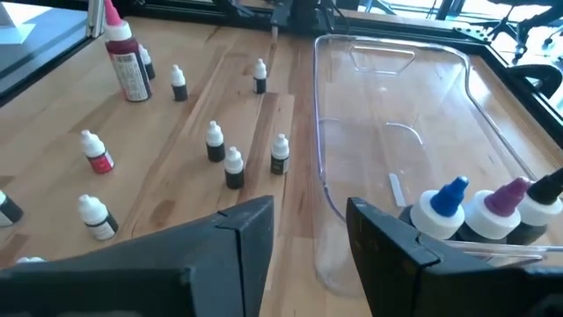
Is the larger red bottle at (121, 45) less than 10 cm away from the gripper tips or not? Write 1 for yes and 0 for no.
0

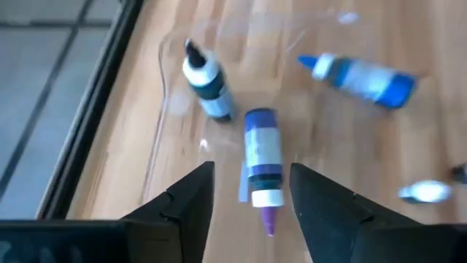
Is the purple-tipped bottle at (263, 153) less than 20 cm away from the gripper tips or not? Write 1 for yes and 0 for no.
1

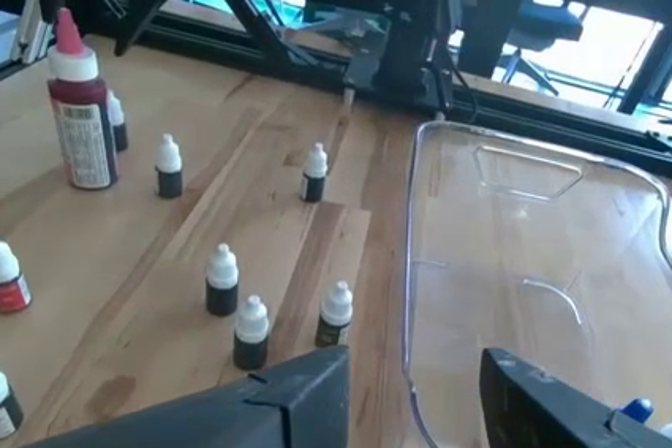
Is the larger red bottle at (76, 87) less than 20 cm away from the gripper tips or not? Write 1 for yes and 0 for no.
0

